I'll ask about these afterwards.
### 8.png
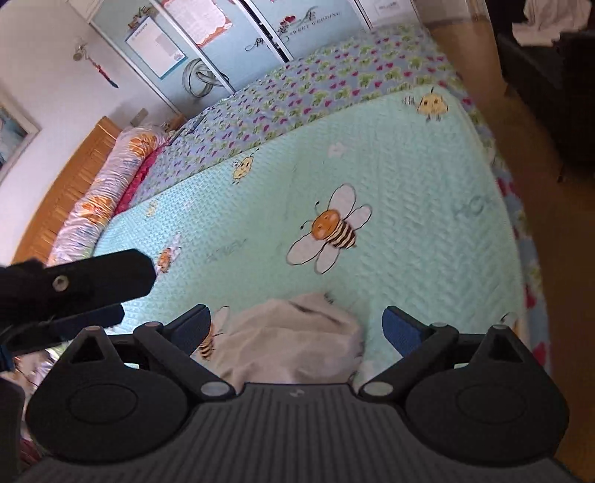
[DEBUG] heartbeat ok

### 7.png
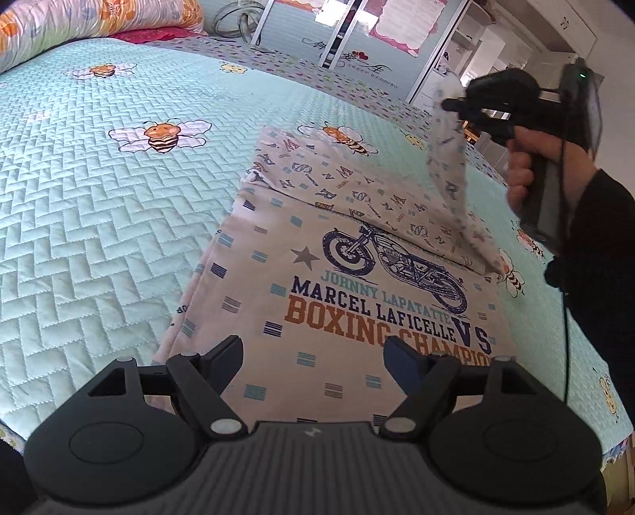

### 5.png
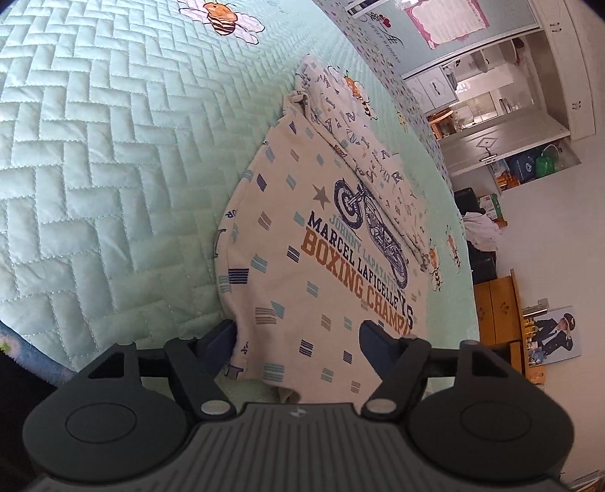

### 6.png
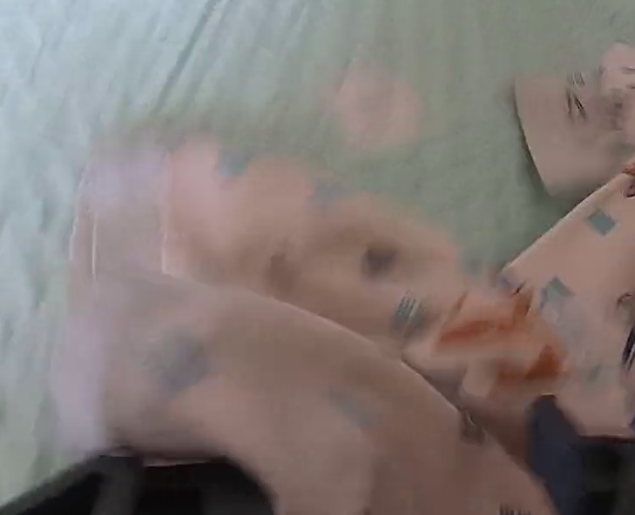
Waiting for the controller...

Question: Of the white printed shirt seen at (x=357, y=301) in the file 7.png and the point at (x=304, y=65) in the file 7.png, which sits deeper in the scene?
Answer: point at (x=304, y=65) in the file 7.png

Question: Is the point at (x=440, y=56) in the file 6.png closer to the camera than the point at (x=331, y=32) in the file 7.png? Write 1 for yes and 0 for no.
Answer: 1

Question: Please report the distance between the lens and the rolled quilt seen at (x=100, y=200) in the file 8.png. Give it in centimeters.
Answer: 132.4

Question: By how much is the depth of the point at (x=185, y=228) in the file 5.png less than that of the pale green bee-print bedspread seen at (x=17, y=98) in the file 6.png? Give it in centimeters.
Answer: 8.0

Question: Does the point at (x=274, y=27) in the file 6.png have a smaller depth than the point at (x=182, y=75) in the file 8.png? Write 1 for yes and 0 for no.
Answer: 1

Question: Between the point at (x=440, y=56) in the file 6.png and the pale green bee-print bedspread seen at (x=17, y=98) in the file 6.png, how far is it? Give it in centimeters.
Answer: 22.6

